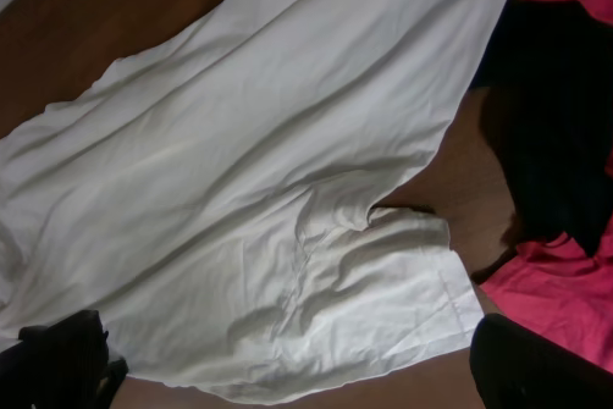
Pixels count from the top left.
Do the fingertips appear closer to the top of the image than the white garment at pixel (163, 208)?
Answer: No
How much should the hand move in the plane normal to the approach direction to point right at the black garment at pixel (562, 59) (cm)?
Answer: 20.1 cm to the right / 3.7 cm up
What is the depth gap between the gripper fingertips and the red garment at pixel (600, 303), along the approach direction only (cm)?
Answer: Around 17.1 cm
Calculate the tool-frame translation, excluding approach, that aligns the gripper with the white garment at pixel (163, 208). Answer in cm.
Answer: 13.4 cm to the left / 12.1 cm down
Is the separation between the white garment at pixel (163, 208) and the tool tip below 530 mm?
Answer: Yes
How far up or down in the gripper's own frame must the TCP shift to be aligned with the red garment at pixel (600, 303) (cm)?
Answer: 13.8 cm down
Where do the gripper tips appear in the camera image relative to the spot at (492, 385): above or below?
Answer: Above
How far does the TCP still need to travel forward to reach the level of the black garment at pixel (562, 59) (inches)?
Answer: Around 9.2 in
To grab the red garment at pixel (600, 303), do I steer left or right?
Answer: Right
